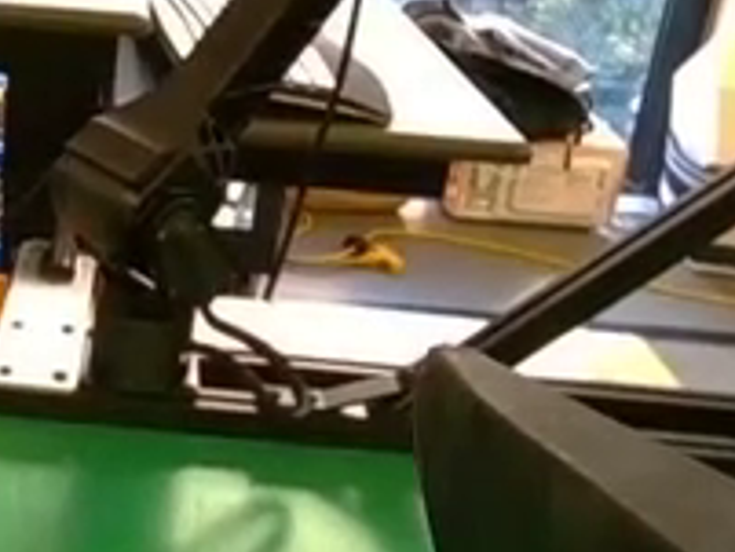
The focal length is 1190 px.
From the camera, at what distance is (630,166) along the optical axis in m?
3.523

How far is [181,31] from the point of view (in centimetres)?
97.2

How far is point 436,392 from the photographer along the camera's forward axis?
0.107m

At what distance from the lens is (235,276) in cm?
63.7

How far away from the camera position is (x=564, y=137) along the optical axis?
3251 mm

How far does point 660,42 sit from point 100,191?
3150 millimetres

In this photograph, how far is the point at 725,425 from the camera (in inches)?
29.39

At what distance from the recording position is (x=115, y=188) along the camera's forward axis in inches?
23.65

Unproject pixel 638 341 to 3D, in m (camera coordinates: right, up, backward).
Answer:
(0.168, -0.041, -0.845)

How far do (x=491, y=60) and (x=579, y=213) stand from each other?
476 millimetres

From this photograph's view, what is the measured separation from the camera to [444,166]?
101.9cm

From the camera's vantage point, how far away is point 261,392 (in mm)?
659

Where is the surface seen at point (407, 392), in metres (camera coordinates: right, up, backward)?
(0.017, -0.062, -0.662)

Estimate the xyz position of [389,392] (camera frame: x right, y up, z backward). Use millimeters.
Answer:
(8, -62, -662)

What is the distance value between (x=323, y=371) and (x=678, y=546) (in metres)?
0.629
